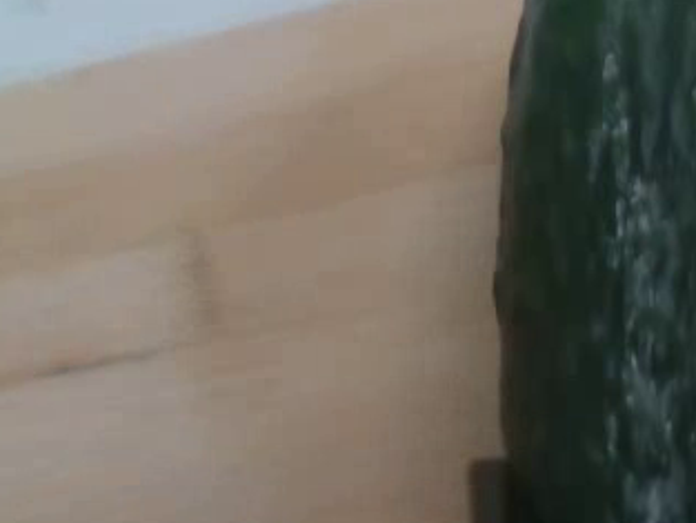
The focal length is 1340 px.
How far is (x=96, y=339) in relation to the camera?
285 millimetres

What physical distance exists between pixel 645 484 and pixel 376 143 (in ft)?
0.447

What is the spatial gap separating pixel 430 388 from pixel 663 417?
10.4cm

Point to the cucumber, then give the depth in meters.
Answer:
(634,310), 0.169 meters

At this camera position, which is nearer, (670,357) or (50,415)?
(670,357)

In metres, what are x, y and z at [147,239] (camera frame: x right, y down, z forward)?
(-0.043, -0.005, 0.289)

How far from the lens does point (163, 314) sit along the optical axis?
11.16 inches

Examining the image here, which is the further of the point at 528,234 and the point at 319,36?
the point at 319,36

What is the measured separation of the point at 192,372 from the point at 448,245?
0.193 ft

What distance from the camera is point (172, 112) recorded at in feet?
0.976

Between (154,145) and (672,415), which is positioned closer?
(672,415)

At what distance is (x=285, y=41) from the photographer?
0.974 feet

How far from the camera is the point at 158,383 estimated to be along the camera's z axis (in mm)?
279

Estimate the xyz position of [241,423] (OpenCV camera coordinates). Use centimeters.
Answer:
(-2.2, 3.3, 27.2)

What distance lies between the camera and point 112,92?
11.92 inches

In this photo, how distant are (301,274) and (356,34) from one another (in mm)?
55

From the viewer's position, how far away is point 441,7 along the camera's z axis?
29.0cm

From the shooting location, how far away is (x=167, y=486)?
0.272m
